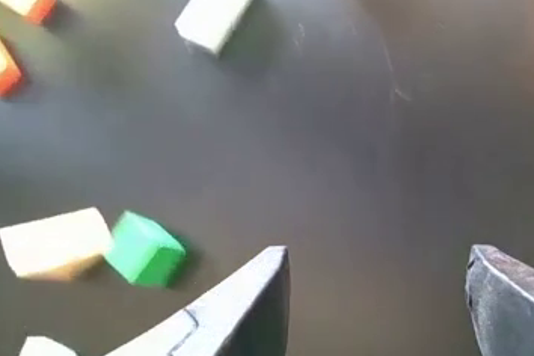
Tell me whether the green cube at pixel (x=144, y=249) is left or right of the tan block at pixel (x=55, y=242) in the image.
right

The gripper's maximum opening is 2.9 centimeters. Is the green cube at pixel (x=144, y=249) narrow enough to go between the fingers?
no

